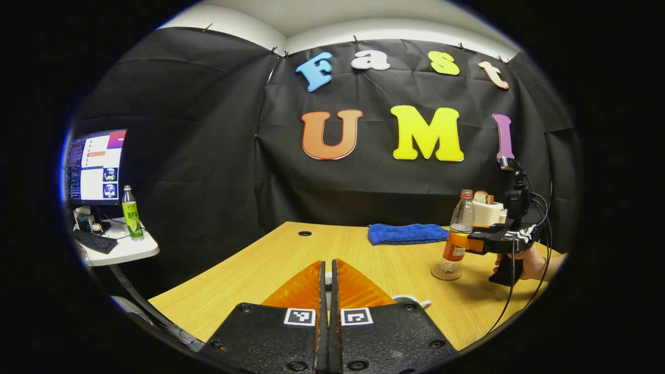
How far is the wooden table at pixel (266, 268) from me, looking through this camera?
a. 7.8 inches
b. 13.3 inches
b
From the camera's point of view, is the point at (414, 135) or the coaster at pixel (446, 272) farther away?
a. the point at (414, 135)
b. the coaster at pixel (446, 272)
a
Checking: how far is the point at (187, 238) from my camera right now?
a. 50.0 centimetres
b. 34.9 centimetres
a
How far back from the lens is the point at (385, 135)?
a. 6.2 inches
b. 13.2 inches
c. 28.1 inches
c
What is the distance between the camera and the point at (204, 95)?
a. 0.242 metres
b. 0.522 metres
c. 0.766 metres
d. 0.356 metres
b
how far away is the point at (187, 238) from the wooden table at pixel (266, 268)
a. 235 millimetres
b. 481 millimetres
b
